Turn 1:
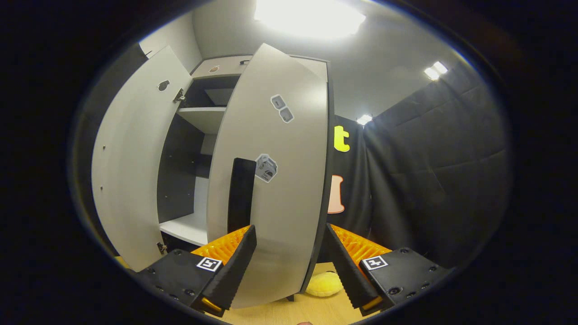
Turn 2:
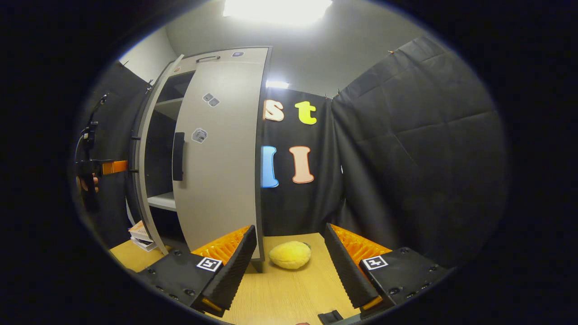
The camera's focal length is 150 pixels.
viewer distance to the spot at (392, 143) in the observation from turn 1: 82.0cm
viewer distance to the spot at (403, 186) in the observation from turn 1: 67.8cm
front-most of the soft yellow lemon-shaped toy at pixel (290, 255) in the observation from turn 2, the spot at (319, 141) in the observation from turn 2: the soft yellow lemon-shaped toy at pixel (290, 255) in the observation from turn 2
